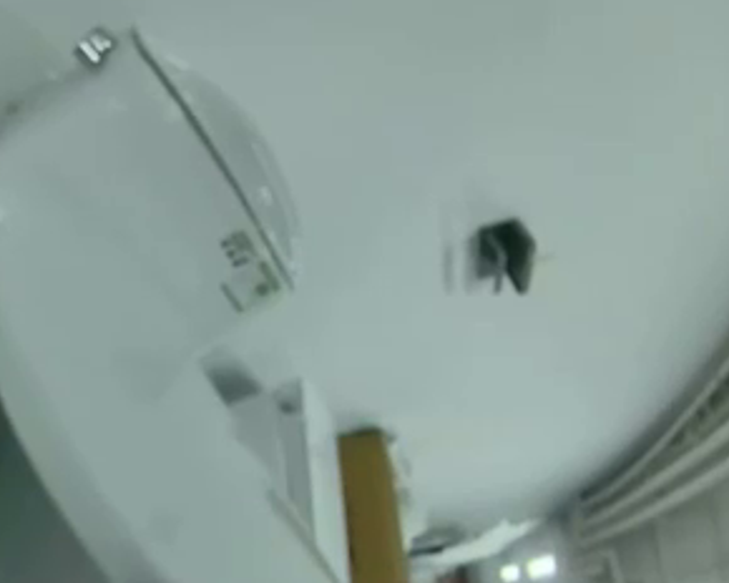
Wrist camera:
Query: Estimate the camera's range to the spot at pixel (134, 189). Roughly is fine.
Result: 0.36 meters
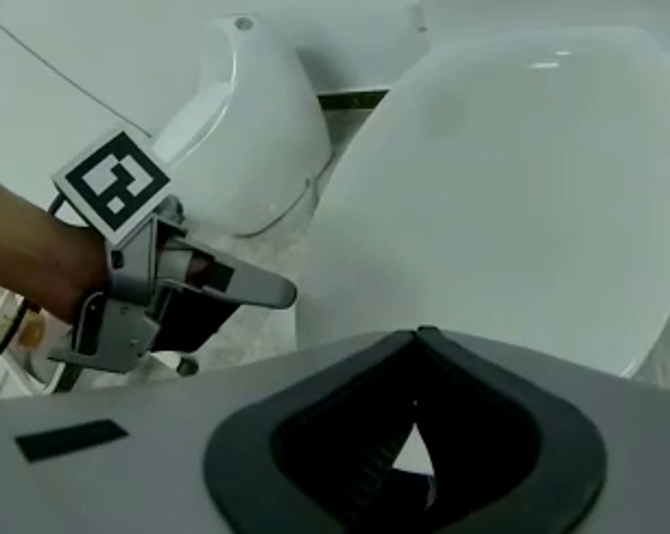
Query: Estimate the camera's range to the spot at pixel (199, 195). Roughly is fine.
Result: 1.02 meters
